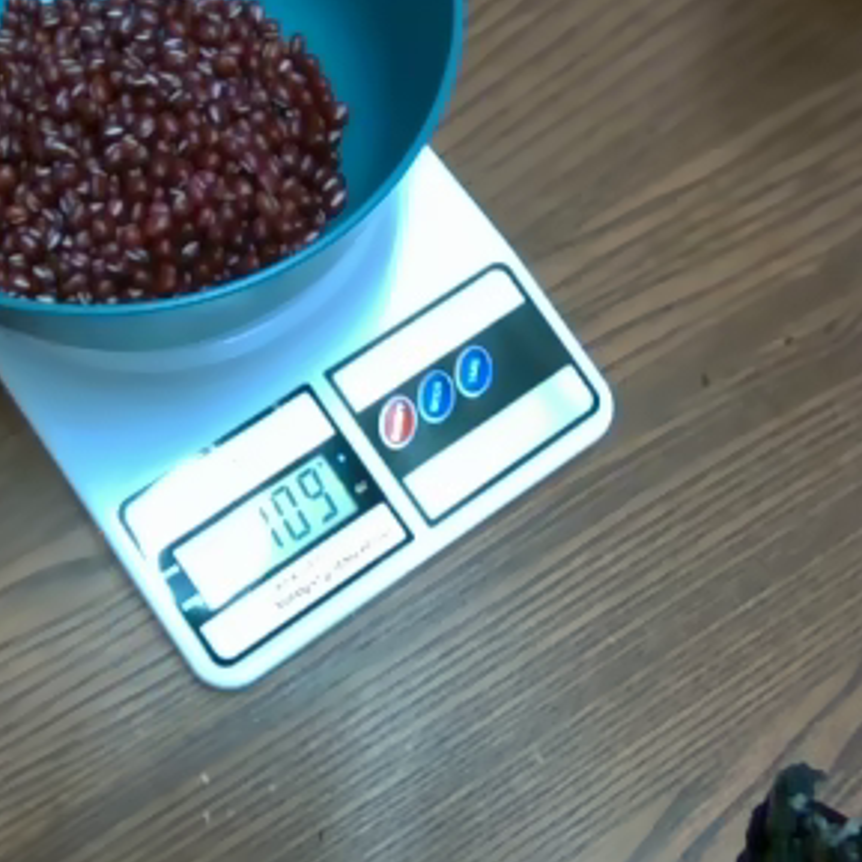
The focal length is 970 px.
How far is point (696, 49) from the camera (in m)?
0.349
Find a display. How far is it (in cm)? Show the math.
Position in the image: (272, 526)
Edge pixels: (192, 579), (341, 480)
Apparent size = √((341 − 192)² + (579 − 480)²) = 179 px
Actual size ≈ 5.2 cm
Distance from the camera = focal length × actual size ÷ apparent size = 970 × 5.2 ÷ 179 = 28.2 cm
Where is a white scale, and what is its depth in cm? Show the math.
Position in the image: (284, 454)
Edge pixels: (90, 511), (502, 237)
Apparent size = √((502 − 90)² + (511 − 237)²) = 495 px
Actual size ≈ 15.2 cm
Distance from the camera = focal length × actual size ÷ apparent size = 970 × 15.2 ÷ 495 = 29.8 cm
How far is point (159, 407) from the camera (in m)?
0.284
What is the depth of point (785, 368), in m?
0.319
